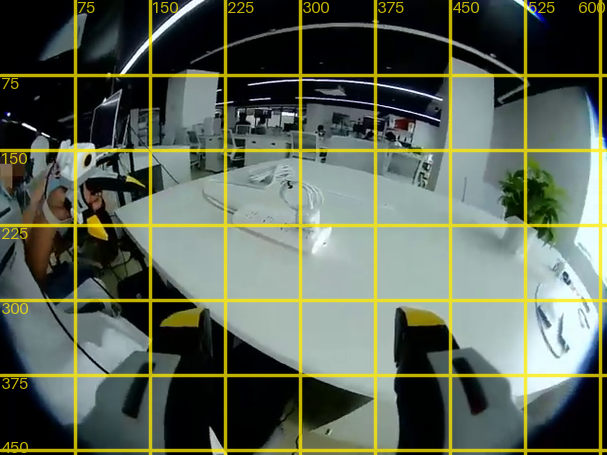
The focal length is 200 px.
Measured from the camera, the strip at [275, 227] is 38.4 cm away.
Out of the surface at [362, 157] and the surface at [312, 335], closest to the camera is the surface at [312, 335].
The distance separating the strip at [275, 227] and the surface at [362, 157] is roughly 122.7 cm.
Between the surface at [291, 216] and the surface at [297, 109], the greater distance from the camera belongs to the surface at [297, 109].
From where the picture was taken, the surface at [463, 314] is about 23.0 cm away.
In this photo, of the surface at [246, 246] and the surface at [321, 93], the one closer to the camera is the surface at [246, 246].
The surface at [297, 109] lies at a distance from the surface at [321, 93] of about 80.5 cm.
